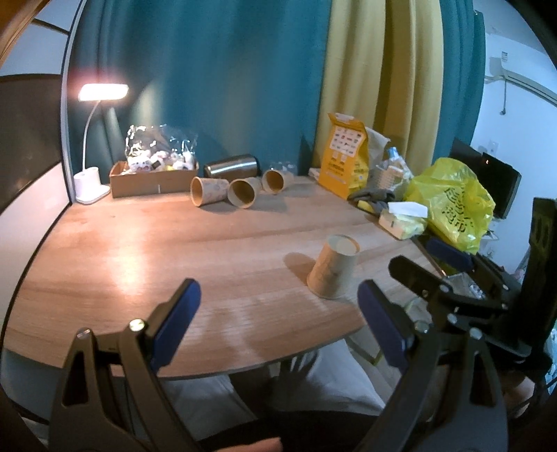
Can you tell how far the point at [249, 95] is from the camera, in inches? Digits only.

22.5

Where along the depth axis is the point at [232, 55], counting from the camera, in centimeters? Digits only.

47.5

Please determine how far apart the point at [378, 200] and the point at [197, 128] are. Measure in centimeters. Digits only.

58.0

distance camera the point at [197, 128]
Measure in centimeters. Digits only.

57.0

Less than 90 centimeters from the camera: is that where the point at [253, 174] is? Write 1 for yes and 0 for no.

1

